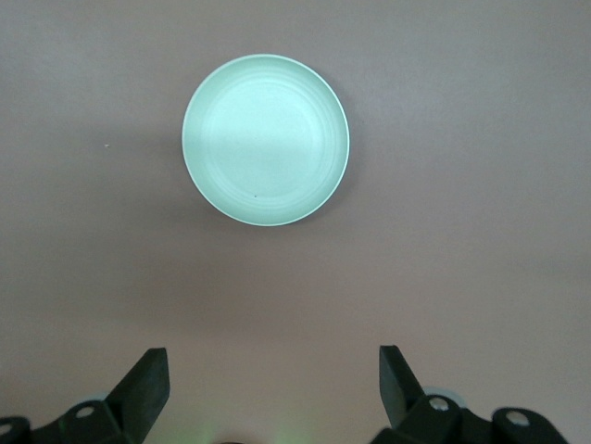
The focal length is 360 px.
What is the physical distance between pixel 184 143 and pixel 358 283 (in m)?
0.32

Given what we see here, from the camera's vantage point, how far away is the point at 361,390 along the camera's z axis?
604 mm

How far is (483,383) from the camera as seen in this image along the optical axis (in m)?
0.59

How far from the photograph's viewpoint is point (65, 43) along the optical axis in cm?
48.4

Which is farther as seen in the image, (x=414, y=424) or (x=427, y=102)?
(x=427, y=102)

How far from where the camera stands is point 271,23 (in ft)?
1.51

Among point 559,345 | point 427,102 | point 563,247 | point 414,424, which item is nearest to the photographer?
point 414,424

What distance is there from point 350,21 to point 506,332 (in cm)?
51.4

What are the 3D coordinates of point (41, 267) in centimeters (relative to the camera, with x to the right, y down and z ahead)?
(-41.3, 7.4, 57.9)

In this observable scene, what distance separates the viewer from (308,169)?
503mm

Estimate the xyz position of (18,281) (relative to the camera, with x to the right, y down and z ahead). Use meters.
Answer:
(-0.458, 0.098, 0.588)

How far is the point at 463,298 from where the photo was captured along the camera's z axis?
547 millimetres

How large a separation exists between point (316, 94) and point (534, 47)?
282 millimetres

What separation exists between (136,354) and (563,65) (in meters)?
0.77

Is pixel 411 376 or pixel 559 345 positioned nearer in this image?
pixel 411 376

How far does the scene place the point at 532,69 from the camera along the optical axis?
1.496 feet

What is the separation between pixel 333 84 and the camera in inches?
18.78

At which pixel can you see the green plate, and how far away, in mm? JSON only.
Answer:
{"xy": [266, 137], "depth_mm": 496}
